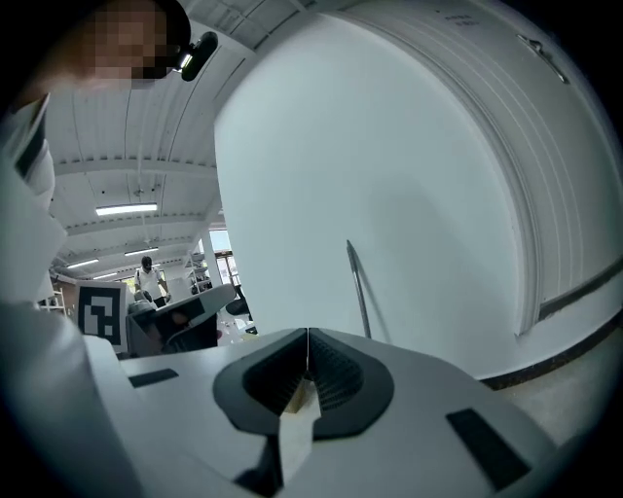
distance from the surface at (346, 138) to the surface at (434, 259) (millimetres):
502
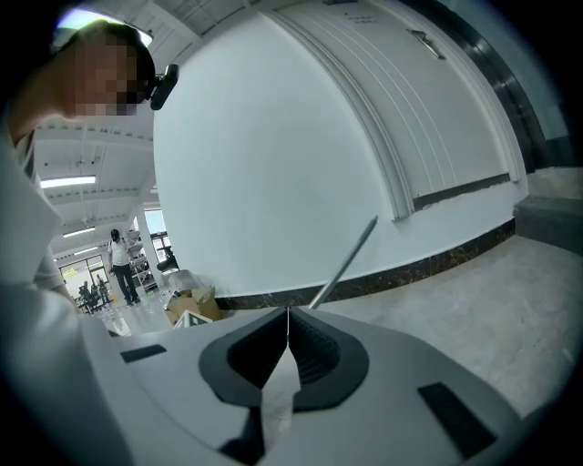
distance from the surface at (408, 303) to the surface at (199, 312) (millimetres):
986
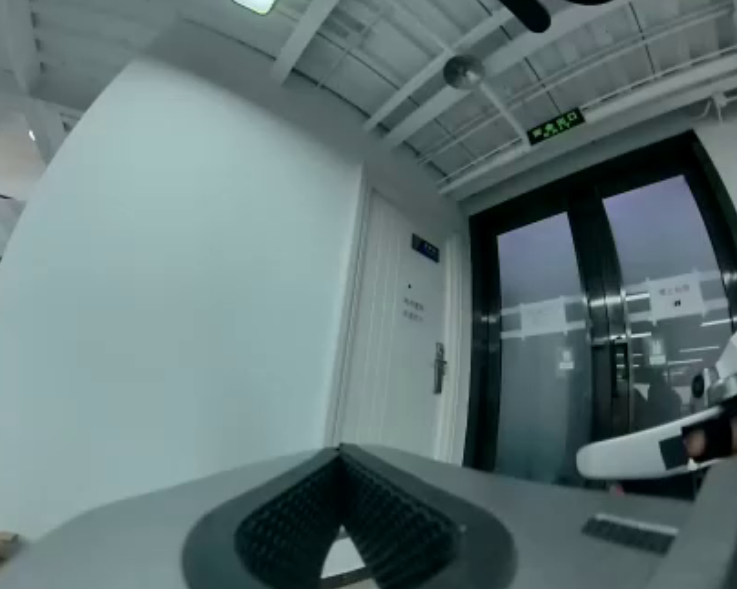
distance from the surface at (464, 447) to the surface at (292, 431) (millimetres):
1321
